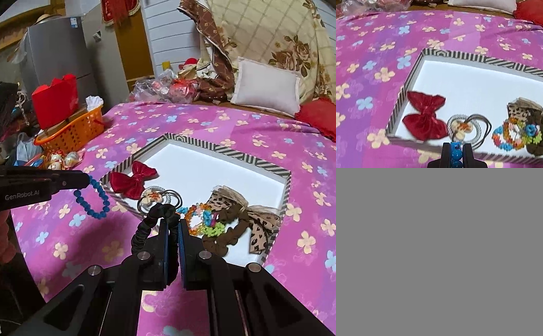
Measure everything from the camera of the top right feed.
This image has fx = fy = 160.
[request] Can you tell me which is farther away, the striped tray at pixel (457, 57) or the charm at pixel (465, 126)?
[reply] The striped tray.
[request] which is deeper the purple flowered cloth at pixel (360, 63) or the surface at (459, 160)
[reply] I'd go with the purple flowered cloth at pixel (360, 63).
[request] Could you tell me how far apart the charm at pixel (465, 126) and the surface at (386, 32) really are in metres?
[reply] I'd say 0.432 m.
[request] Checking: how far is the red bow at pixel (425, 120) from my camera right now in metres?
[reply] 0.249 m from the camera.
